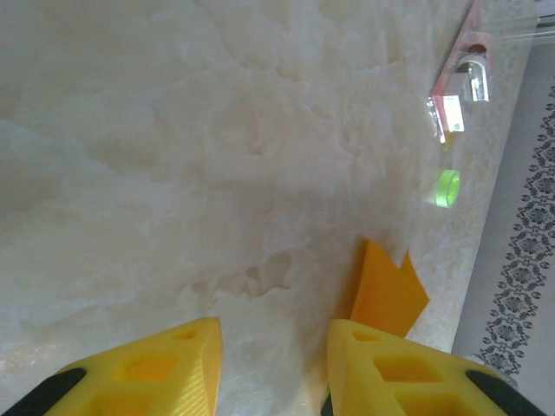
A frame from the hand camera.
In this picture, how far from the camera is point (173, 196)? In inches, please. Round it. 6in
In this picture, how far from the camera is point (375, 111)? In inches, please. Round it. 10in
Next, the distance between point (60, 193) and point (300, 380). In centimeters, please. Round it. 22cm
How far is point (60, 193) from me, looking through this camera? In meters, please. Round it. 0.12m
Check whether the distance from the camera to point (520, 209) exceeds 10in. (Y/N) Y
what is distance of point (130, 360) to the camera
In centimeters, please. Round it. 7cm
